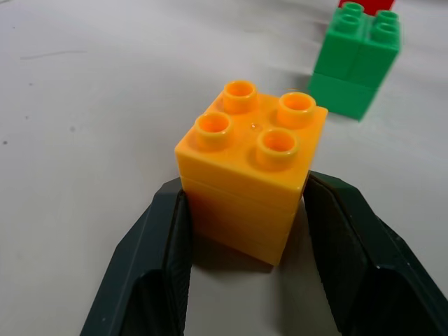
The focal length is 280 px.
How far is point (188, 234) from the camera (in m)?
0.086
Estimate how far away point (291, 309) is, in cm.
8.0
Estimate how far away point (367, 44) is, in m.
0.115
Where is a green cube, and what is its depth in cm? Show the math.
Pixel: (346, 98)
Endpoints: (308, 87), (369, 105)
Size in pixels = √((369 − 308)² + (105 − 87)²) = 64 px
Physical size ≈ 3.0 cm
Distance from the camera = focal length × physical size / size in pixels = 280 × 3.0 / 64 = 13.1 cm
